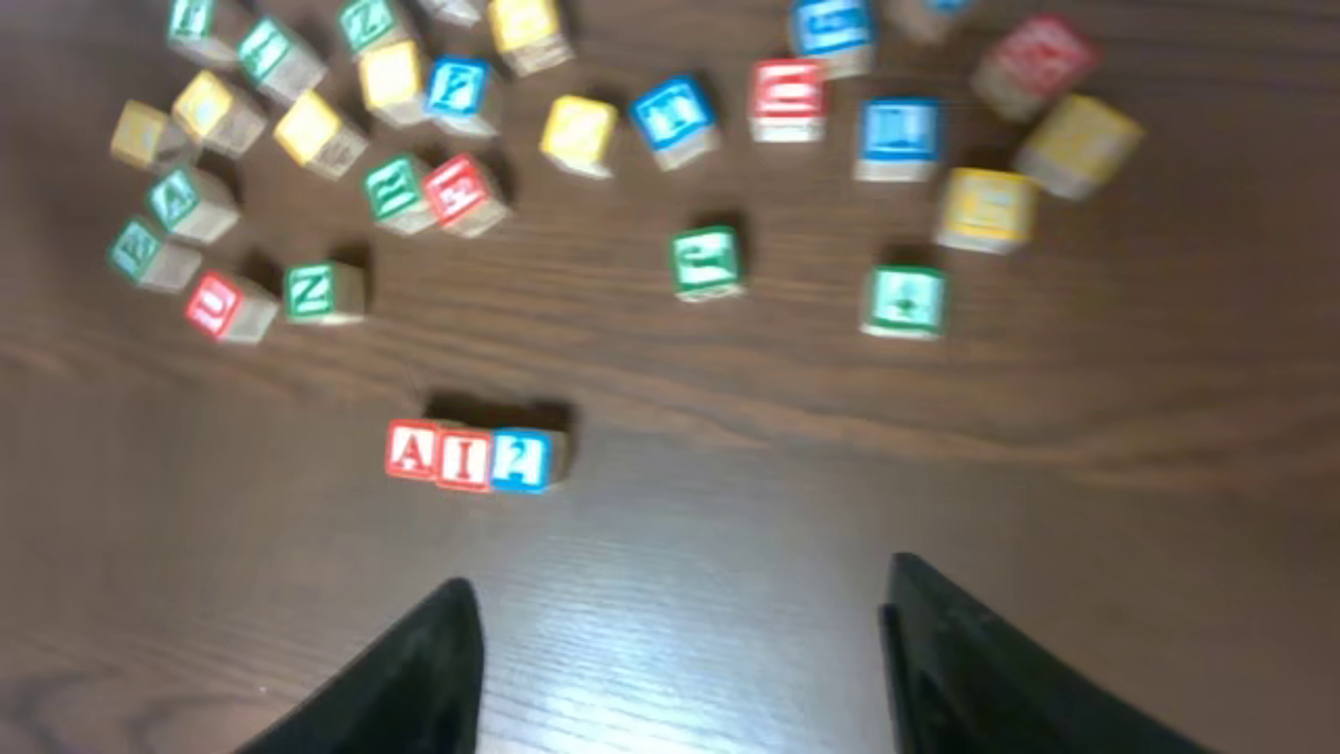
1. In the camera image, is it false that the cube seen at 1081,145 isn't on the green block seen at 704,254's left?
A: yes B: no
B
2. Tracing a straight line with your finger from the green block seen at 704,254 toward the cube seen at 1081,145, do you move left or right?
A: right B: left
A
